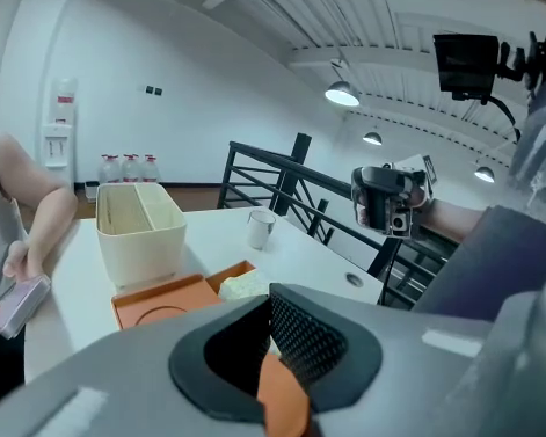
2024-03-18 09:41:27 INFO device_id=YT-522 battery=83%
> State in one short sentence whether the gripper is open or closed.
The gripper is open.
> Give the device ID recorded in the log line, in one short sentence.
The device ID is YT-522.
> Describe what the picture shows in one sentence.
A wide-angle view past dark gripper jaws shows a white table with a cream bin, an orange tray and a white cup, with people at both sides and a black railing behind.
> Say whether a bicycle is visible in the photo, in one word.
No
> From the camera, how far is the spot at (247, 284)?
roughly 0.26 m
